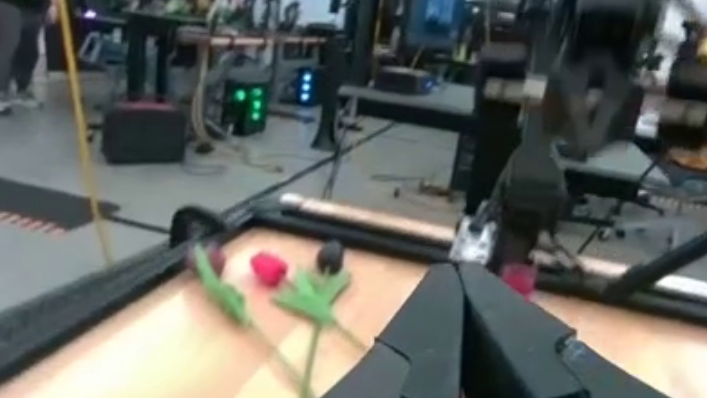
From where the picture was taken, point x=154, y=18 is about 426 cm away.
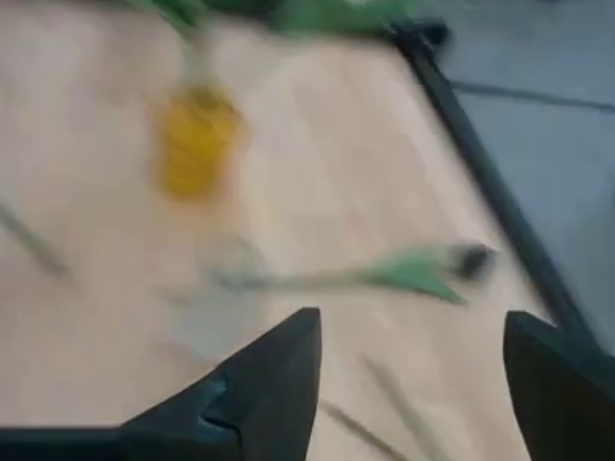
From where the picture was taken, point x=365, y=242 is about 50 cm away.
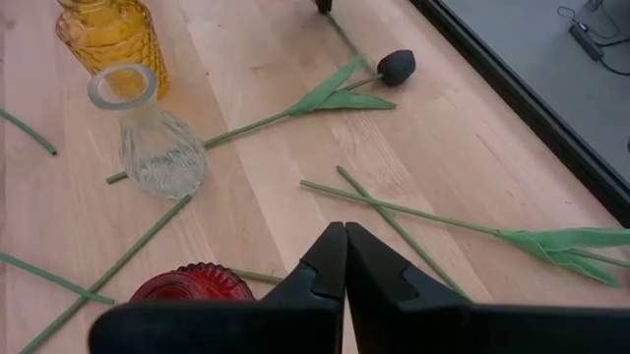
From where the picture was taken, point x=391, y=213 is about 28 cm away.
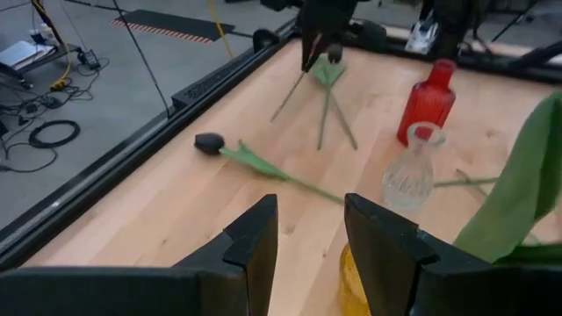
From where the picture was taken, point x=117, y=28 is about 320 cm away.
